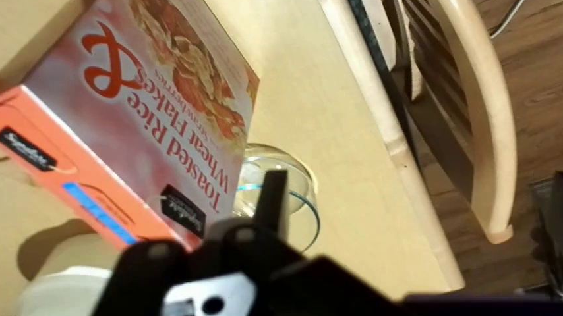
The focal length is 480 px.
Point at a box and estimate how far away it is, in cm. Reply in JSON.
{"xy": [119, 114], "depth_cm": 31.7}
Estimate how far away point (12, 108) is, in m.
0.263
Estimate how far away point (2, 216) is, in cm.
70.7
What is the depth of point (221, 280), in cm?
11.3
